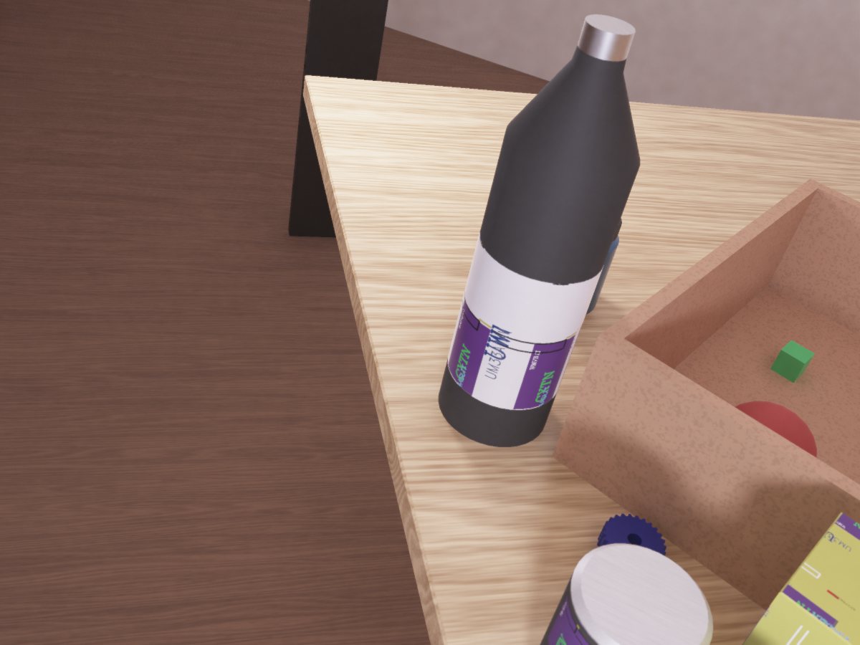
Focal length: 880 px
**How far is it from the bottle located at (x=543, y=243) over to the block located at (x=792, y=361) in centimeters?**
About 35.2 cm.

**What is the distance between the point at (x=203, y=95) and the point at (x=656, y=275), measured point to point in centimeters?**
About 255.6 cm.

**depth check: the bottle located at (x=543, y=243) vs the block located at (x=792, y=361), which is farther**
The block.

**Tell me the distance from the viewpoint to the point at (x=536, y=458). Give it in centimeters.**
About 66.7 cm.

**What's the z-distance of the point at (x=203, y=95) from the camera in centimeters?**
About 311.7 cm.

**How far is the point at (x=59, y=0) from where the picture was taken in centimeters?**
About 354.1 cm.

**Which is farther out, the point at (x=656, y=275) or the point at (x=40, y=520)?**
The point at (x=40, y=520).

